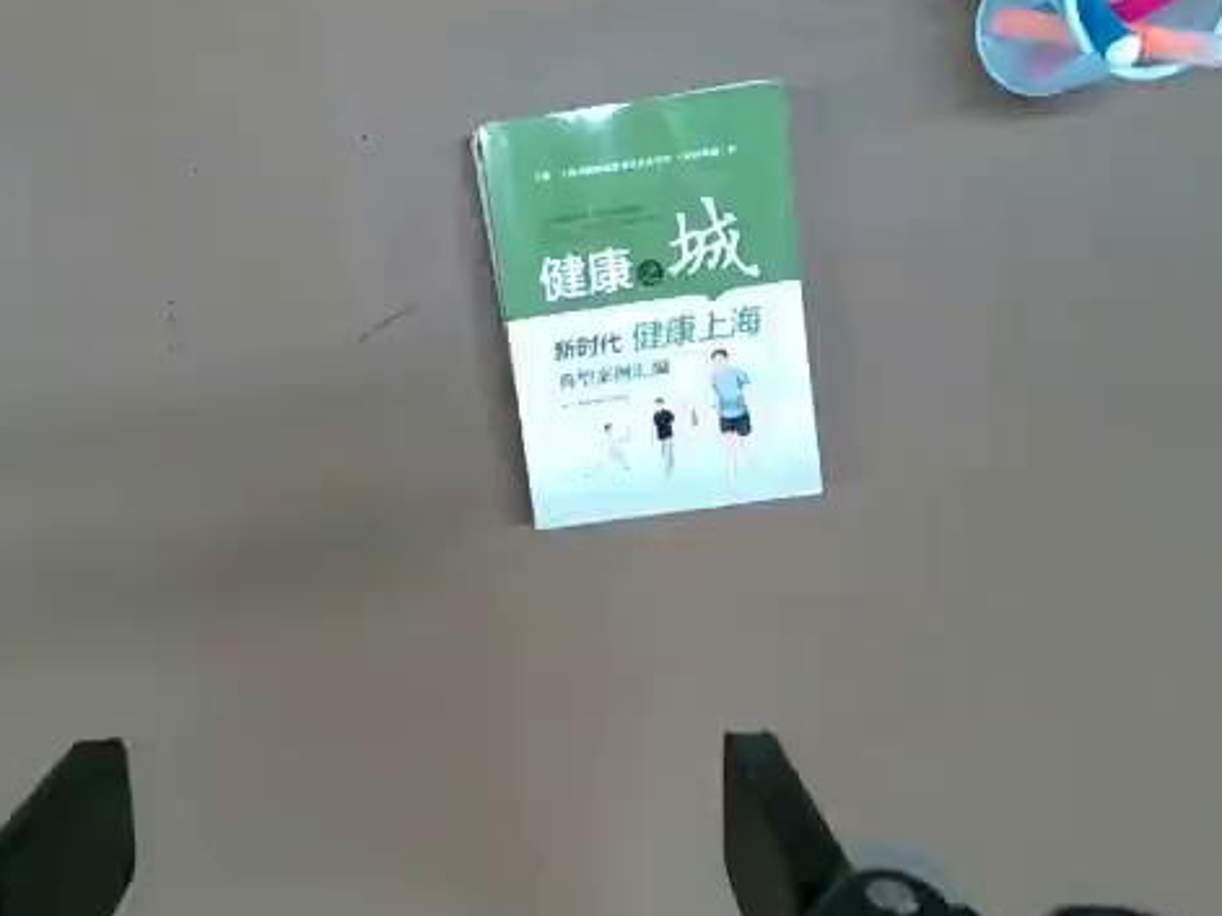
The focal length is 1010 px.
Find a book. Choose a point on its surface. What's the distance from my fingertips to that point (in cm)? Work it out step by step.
Where the fingertips would meet: pixel (436, 740), depth ≈ 15.6 cm
Book: pixel (639, 216), depth ≈ 57.4 cm
Forward = object depth - fingertip depth = 57.4 - 15.6 = 41.8 cm
Right of the fingertips ≈ 9.3 cm
Down from the fingertips ≈ -15.3 cm
Total distance = √(forward² + right² + down²) = √(41.8² + 9.3² + (-15.3)²) = 45.5 cm
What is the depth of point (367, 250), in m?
0.617
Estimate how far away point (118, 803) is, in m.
0.142
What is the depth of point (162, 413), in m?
0.631
